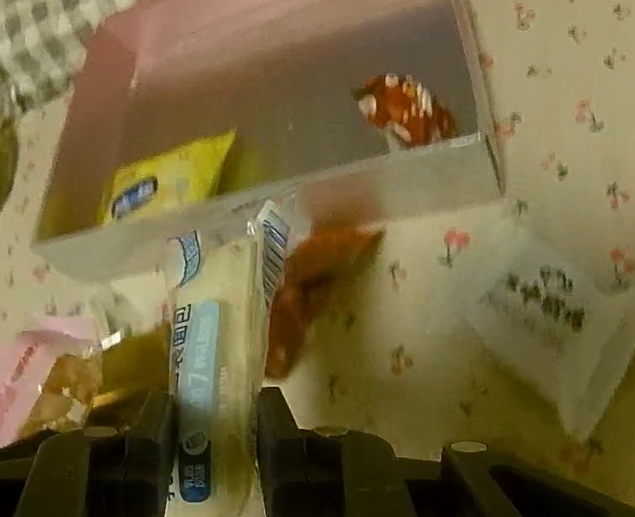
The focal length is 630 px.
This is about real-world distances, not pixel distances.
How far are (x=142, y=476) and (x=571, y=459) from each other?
17.9 centimetres

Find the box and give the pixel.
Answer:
(275, 201)

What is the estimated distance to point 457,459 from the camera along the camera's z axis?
0.285 feet

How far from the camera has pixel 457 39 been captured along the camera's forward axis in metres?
0.329

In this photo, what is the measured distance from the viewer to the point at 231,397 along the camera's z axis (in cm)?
13.3

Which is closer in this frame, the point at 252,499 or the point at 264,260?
the point at 252,499

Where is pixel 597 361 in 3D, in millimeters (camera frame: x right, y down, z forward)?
(102, 37, 210)

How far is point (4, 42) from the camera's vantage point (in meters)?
0.464

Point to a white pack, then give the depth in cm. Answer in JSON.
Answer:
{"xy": [554, 328], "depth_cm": 22.1}

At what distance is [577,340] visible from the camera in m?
0.213

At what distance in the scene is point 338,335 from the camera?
279mm

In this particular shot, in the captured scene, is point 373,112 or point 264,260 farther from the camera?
point 373,112

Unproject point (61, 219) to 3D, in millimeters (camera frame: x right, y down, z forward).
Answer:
(-151, -23, 353)

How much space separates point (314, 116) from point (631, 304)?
0.201 metres

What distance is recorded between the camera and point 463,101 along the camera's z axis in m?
0.308

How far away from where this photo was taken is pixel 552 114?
0.284 metres

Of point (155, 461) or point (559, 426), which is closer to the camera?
point (155, 461)

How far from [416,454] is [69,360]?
0.137m

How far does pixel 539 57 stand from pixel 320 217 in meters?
0.143
